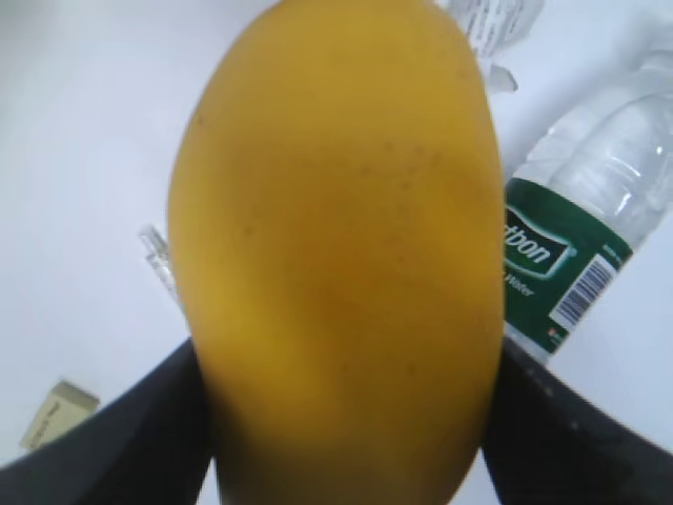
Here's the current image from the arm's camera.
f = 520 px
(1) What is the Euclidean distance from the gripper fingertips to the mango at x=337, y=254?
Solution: about 2.1 inches
